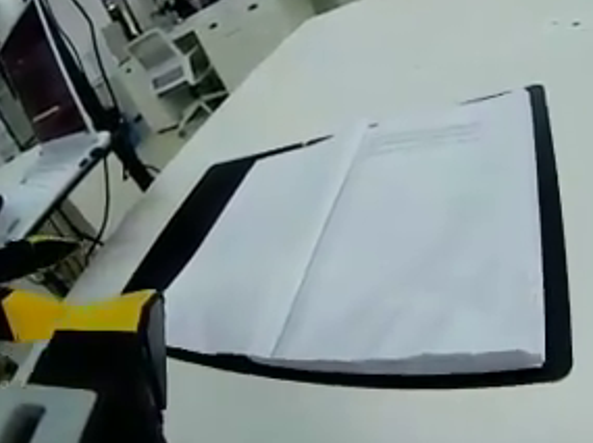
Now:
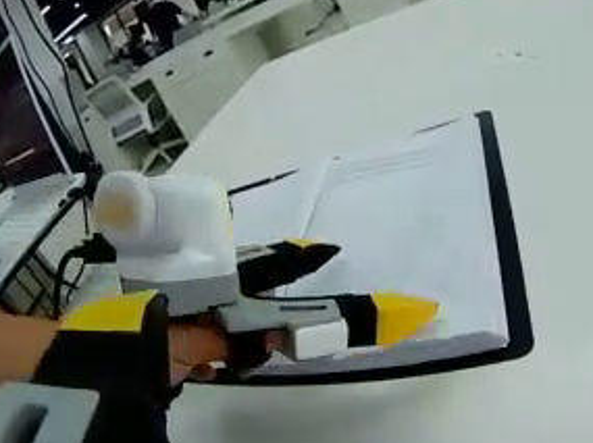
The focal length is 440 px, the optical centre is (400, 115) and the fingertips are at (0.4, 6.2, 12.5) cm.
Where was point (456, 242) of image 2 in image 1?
[497, 233]
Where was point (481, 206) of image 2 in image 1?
[527, 190]
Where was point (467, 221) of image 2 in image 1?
[509, 205]
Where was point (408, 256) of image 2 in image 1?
[443, 244]
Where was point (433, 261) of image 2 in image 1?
[470, 252]
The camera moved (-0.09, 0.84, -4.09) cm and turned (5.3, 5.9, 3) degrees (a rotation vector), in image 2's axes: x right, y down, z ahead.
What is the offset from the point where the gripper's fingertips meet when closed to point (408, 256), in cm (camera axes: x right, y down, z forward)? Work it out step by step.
In image 1: (443, 244)
Lens distortion: small
Without the rotation = (443, 244) rotated by (-5.3, -5.9, -3) degrees = (406, 287)
Shift in y = 287 - 256 = 31 px
Pixels from centre = 287 - 115 = 172 px
Depth = (focal length * move down - pixels from centre * move ahead) / shift = (440 * 0.84 - 172 * (-4.09)) / 31 = (369.6 - (-703.48)) / 31 = 1073.08 / 31 = 34.6 cm
Right of the camera ≈ 0.7 cm
Down from the camera ≈ 11.5 cm
From the fingertips = (right, down, depth) - fingertips = (0.7, 11.5, 34.6) - (0.4, 6.2, 12.5) = (0.3, 5.3, 22.1) cm
Between the fingers? no
